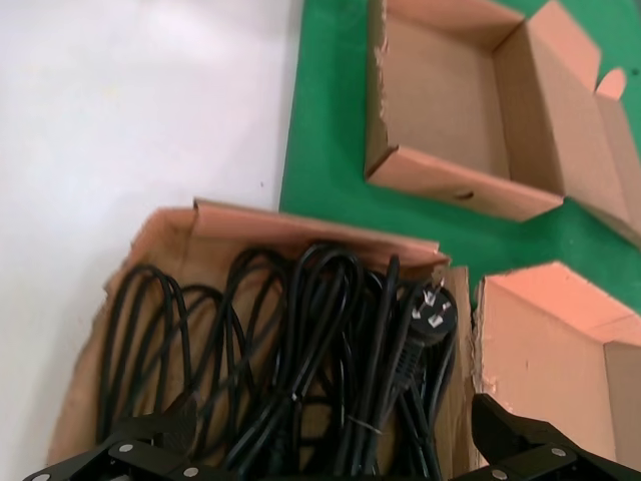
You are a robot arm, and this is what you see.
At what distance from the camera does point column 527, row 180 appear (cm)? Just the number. 38.9
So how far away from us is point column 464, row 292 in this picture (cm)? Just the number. 30.0
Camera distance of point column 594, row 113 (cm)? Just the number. 49.9
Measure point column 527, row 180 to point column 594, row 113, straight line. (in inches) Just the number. 8.3
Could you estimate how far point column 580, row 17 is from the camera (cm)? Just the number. 58.5
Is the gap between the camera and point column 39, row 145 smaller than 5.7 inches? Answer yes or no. no
